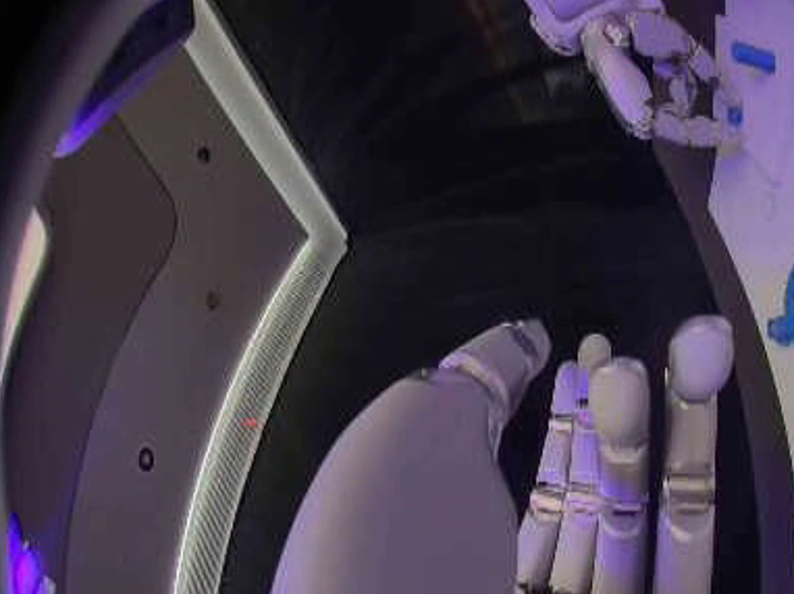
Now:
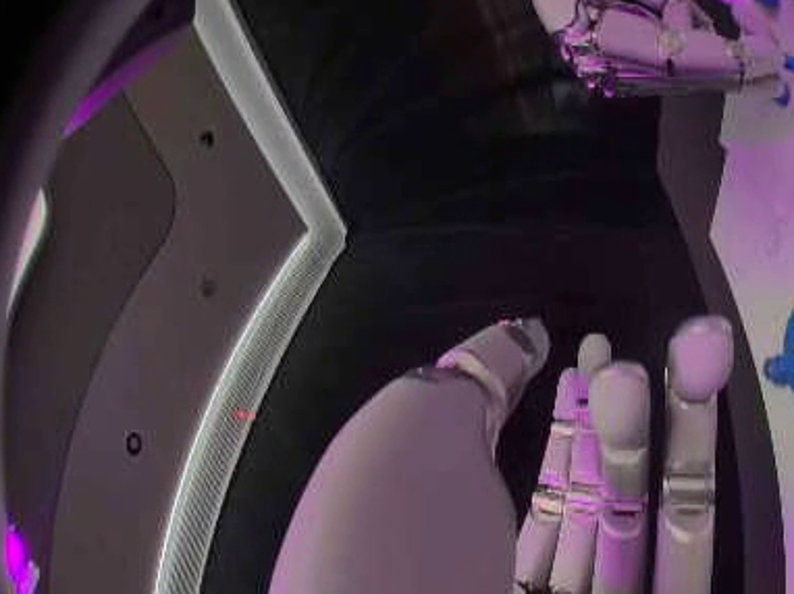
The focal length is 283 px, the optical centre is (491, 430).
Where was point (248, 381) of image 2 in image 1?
[256, 390]
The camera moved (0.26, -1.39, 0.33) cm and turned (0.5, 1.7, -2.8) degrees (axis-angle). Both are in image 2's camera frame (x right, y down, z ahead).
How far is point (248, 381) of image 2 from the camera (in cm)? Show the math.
Same point in image 1: (256, 390)
Lens distortion: too large to triangulate
Estimated depth ≈ 108.9 cm
